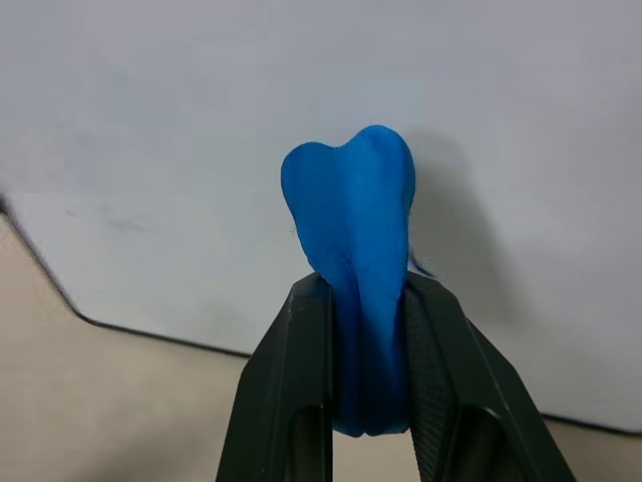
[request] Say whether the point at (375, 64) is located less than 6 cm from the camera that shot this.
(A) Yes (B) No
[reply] (B)
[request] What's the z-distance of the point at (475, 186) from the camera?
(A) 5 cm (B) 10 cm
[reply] (B)
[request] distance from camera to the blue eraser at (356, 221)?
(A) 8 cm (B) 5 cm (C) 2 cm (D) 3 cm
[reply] (A)
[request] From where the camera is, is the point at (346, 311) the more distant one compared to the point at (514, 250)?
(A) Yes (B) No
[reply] (B)
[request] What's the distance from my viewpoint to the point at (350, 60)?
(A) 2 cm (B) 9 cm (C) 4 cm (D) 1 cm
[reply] (B)
